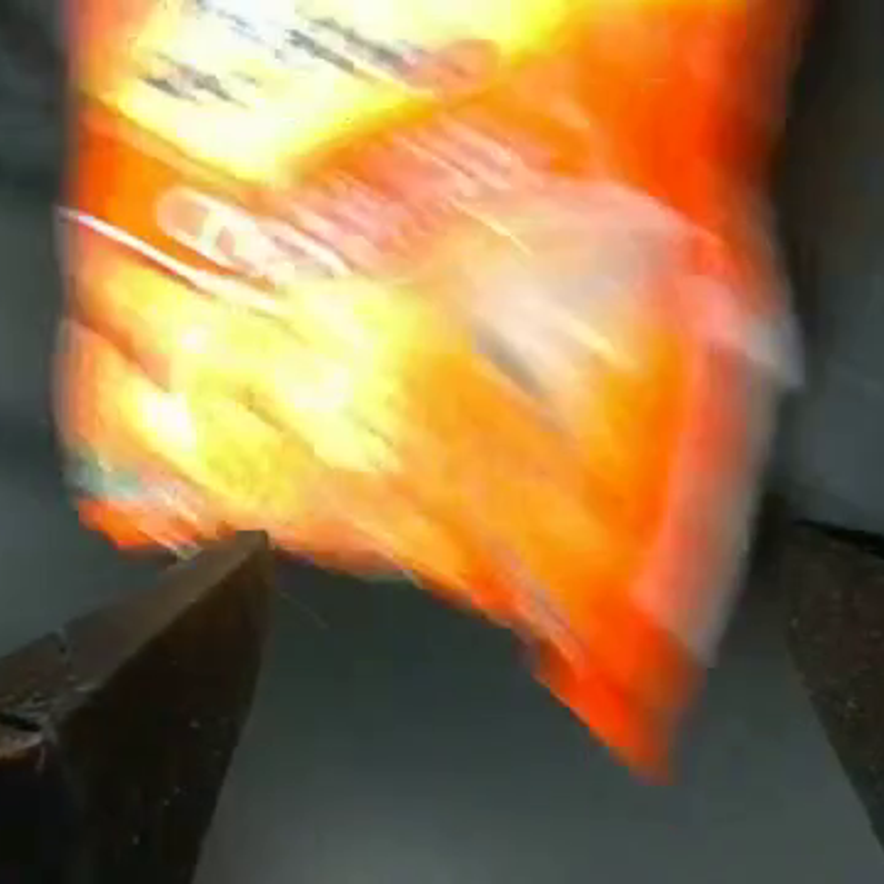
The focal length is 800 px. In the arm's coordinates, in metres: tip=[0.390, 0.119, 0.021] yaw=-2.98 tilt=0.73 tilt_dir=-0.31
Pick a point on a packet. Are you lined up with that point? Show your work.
Packet: pixel (430, 310)
Going straight down, the gripper lands at: (543, 572)
Offset right in the picture ≈ -0.012 m
Offset up in the picture ≈ 0.035 m
Picture right, in the arm's axes = (cos(yaw), sin(yaw)) = (cos(-2.98), sin(-2.98)) = (-0.987, -0.161)
Picture up, in the arm's axes = (-sin(yaw), cos(yaw)) = (0.161, -0.987)
Move = offset right × picture right + offset up × picture up = -0.012 × (-0.987, -0.161) + 0.035 × (0.161, -0.987) = (0.017, -0.033) m
Target = tip + move = (0.390, 0.119) + (0.017, -0.033) = (0.407, 0.086) m
Distance to move = √(0.017² + (-0.033)²) = 0.037 m
Lined up (within 0.02 m)? 0.037 ≥ 0.02, so no
